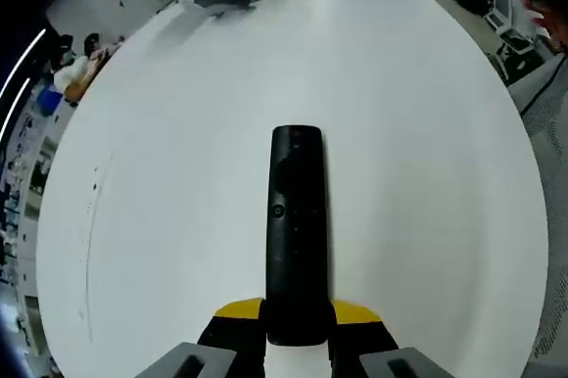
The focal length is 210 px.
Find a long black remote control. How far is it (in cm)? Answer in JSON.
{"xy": [299, 312], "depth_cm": 10.5}
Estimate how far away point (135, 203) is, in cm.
17.3
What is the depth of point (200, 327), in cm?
13.1
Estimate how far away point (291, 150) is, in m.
0.139
